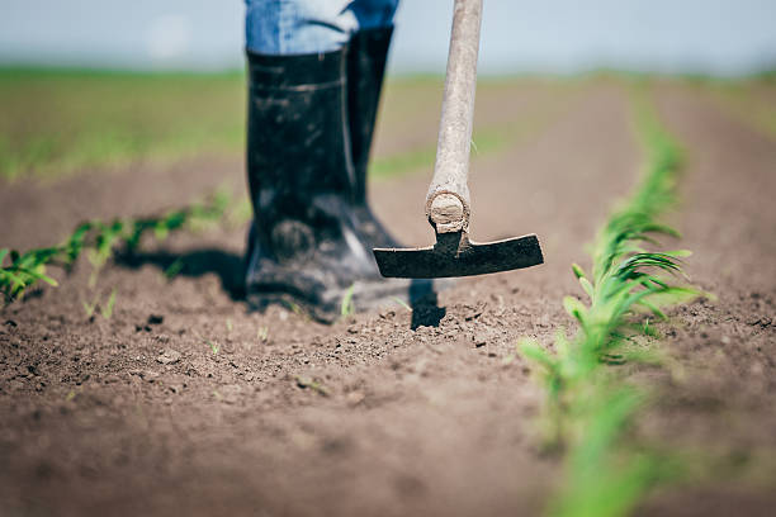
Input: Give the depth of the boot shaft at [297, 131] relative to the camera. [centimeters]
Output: ~83.6 cm
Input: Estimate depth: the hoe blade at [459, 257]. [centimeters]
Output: ~67.7 cm
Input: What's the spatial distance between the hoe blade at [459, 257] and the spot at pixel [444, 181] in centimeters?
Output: ~8.8 cm
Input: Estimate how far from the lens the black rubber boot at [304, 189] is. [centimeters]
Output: ~87.1 cm
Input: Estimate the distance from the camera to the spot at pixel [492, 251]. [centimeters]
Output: ~67.3 cm
